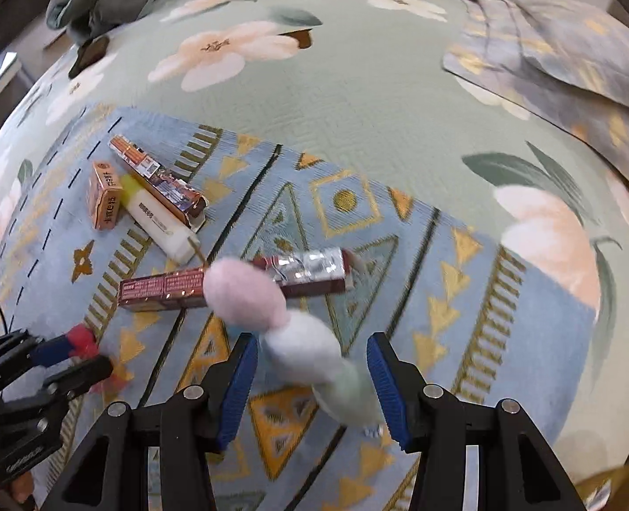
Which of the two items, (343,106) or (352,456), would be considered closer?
(352,456)

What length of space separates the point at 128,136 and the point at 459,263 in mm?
332

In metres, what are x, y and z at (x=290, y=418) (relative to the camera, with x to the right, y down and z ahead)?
(-0.014, 0.099, 0.145)

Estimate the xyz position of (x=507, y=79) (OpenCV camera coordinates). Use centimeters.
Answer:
(26.1, -24.2, 23.9)

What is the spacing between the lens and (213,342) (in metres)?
0.160

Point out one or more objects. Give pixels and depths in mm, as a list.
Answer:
- fuzzy three-ball plush skewer (289,327): 105 mm

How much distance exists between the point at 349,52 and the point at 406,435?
0.352 meters

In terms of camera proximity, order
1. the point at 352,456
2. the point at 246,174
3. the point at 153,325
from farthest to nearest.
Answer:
the point at 246,174, the point at 153,325, the point at 352,456

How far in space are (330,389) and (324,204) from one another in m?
0.120

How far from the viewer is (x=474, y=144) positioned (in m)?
0.210

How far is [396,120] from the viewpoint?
0.709 ft

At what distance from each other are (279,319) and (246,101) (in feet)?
0.714

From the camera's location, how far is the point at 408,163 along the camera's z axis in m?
0.199

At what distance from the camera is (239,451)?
0.137m

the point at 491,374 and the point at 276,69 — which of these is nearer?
the point at 491,374

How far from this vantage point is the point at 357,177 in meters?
0.194

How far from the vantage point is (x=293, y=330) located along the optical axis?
10.4 cm

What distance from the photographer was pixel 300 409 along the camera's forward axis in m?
0.146
